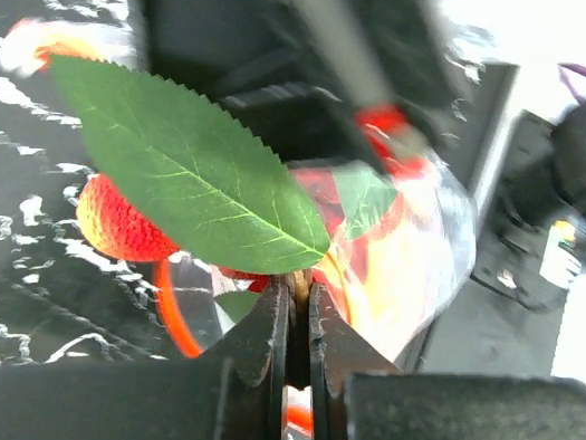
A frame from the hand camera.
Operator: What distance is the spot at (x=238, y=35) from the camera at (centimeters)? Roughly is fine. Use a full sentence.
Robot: Along the camera's viewing axis, the spot at (x=238, y=35) is 10cm out.
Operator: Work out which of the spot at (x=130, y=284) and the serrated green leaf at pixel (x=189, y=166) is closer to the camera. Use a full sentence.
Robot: Looking at the spot at (x=130, y=284) and the serrated green leaf at pixel (x=189, y=166), what sits nearer the lens is the serrated green leaf at pixel (x=189, y=166).
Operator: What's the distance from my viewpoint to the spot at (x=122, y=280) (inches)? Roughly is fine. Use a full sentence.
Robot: The spot at (x=122, y=280) sits 13in from the camera.
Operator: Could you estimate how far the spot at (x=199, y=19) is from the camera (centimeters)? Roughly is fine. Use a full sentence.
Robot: Measured from the camera, the spot at (x=199, y=19) is 10cm away.
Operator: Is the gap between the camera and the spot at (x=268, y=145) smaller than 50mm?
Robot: no
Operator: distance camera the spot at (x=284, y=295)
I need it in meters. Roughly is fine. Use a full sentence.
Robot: In this image, the depth of the spot at (x=284, y=295) is roughly 0.12m.
